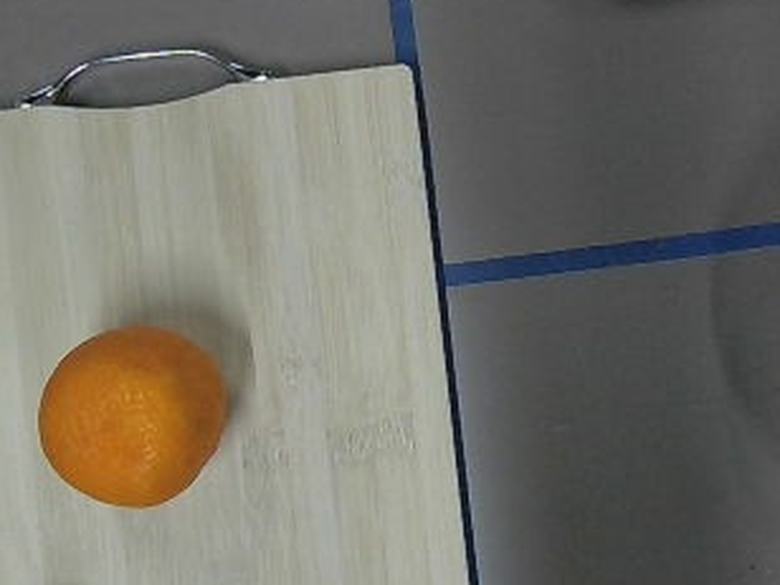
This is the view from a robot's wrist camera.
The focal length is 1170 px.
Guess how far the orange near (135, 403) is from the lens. around 45.3 cm
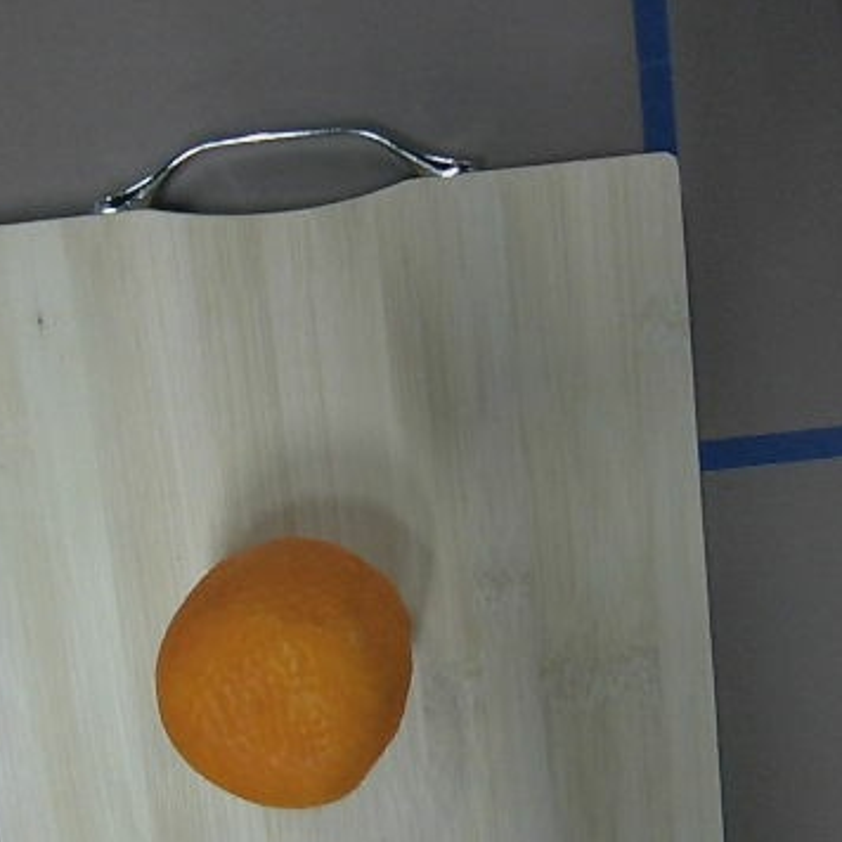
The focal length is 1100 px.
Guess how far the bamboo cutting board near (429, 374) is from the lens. around 34.2 cm
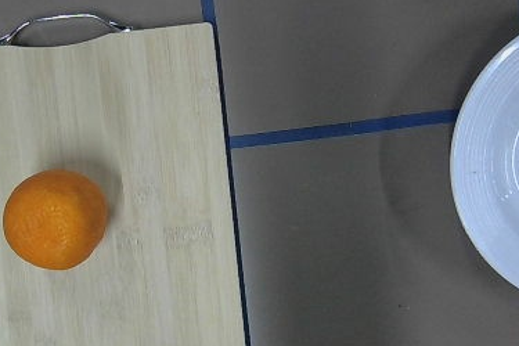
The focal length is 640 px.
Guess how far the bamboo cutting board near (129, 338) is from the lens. around 52.1 cm
